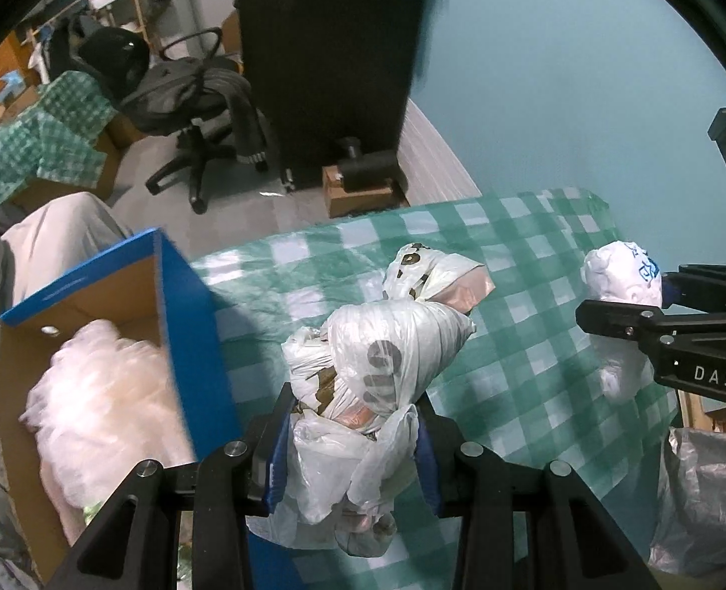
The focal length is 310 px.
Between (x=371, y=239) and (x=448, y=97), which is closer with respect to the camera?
(x=371, y=239)

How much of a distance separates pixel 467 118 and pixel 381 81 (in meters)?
0.343

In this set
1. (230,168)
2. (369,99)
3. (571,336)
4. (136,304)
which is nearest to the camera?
(136,304)

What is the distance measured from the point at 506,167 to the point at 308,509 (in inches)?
28.89

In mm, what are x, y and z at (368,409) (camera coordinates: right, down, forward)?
(2, 36, 91)

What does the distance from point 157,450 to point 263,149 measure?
1210mm

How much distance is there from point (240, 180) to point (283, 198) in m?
0.250

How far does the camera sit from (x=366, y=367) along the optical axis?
0.092 meters

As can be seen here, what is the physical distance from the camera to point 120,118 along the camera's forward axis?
45.87 inches

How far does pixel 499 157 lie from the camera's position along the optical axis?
62.2 centimetres

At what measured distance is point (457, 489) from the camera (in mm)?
63

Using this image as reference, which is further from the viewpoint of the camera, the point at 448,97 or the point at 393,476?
the point at 448,97

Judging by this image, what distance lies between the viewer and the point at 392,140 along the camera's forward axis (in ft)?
3.571

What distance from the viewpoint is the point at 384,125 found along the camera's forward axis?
100.7 cm

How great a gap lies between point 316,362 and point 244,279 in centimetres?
21.3

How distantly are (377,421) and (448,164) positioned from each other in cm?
90.7

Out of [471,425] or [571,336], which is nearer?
[471,425]

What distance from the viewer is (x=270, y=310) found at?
275 mm

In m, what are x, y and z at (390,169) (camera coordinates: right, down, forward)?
(0.105, -0.466, 1.072)

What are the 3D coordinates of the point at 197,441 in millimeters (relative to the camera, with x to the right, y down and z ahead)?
(-90, 79, 136)

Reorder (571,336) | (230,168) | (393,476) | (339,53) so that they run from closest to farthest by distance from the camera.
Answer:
1. (393,476)
2. (571,336)
3. (339,53)
4. (230,168)

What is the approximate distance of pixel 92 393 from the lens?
0.388ft

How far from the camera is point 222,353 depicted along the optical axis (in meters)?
0.255
